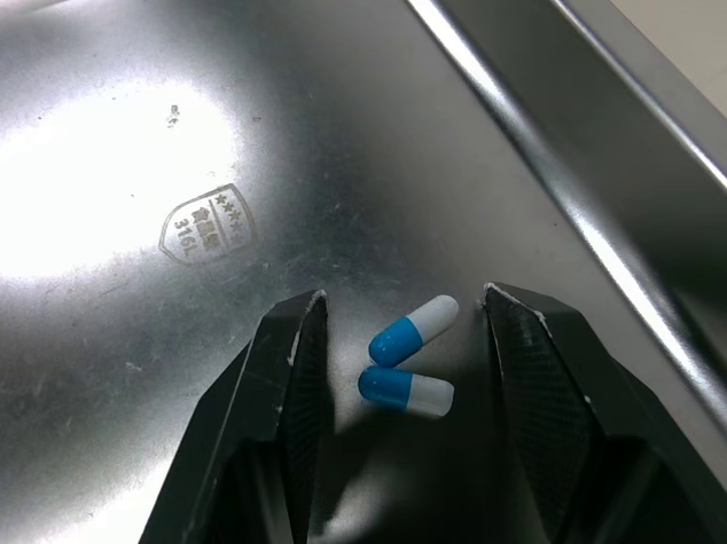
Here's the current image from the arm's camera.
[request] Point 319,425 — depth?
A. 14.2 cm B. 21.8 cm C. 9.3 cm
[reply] C.
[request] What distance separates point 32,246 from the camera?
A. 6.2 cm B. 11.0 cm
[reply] B.
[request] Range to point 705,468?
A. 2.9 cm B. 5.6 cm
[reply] B.
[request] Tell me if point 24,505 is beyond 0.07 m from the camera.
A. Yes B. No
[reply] A.
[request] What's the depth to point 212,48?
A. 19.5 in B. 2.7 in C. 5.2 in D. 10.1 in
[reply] C.
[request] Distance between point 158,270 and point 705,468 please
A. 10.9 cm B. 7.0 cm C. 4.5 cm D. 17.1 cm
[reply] A.
